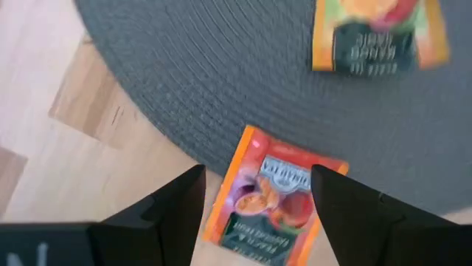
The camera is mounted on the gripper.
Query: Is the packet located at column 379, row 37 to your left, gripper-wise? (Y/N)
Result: N.
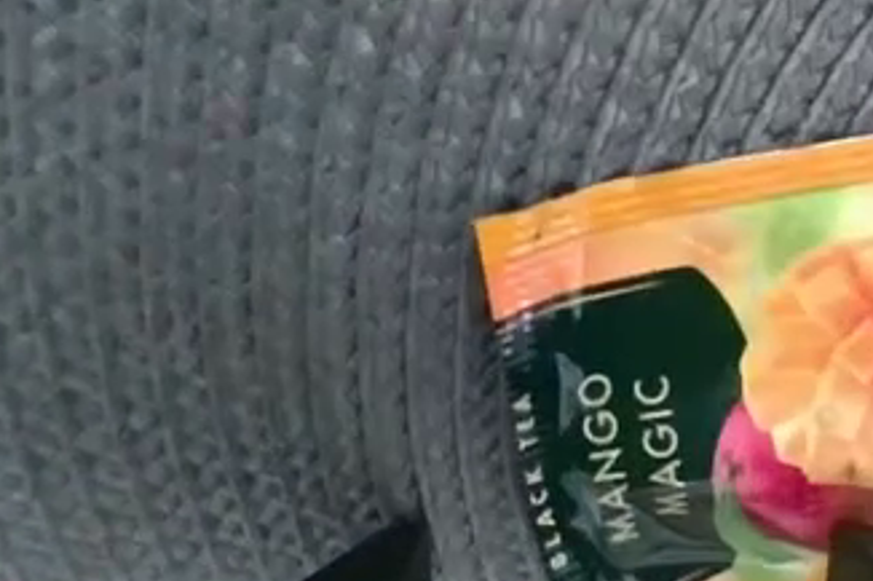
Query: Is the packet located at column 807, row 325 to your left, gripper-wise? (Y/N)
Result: N.
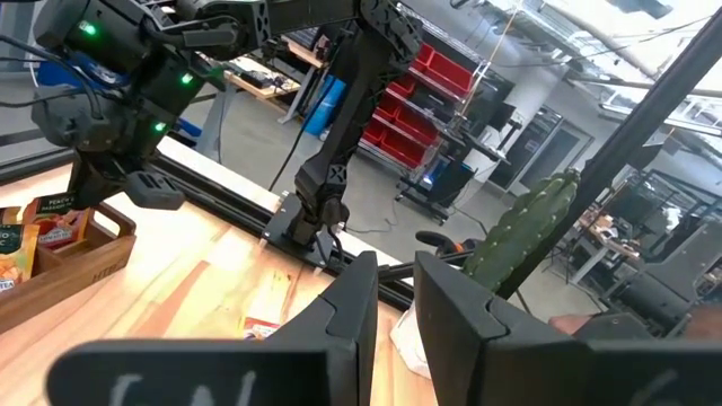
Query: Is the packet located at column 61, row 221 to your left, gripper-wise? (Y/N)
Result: Y.
